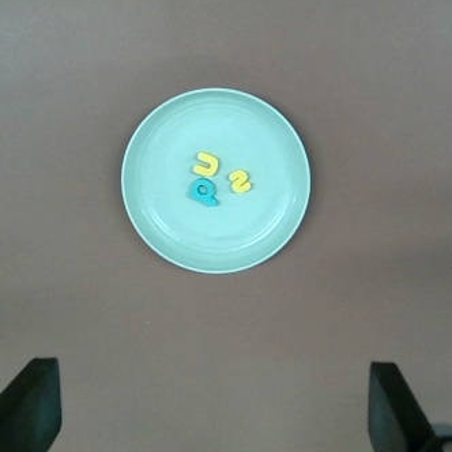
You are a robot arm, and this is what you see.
Q: Sideways adjustment for the blue plate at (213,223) in meters? Tell me briefly.
A: About 0.030 m left, I think.
Q: Guess how far the blue plate is from the lens. Give it in meters. Tell me briefly.
A: Maybe 0.581 m.
